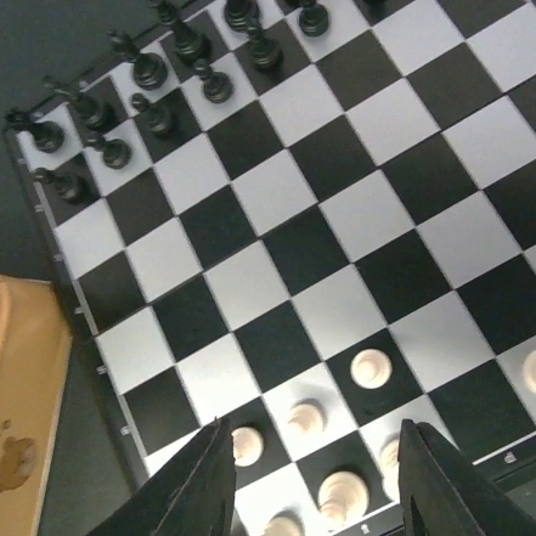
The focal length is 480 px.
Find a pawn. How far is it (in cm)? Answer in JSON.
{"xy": [216, 84], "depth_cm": 23.1}
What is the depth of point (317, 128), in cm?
22.4
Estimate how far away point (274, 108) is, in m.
0.231
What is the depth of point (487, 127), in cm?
20.6
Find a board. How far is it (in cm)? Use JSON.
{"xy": [444, 191], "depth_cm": 20.6}
